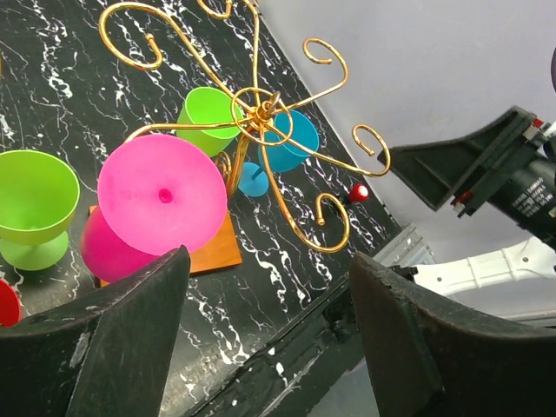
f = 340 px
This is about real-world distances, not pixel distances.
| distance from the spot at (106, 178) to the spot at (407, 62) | 70 cm |
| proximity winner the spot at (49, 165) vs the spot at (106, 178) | The spot at (106, 178) |
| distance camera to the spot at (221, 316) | 53 cm |
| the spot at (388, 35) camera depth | 71 cm |
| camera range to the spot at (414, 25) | 67 cm |
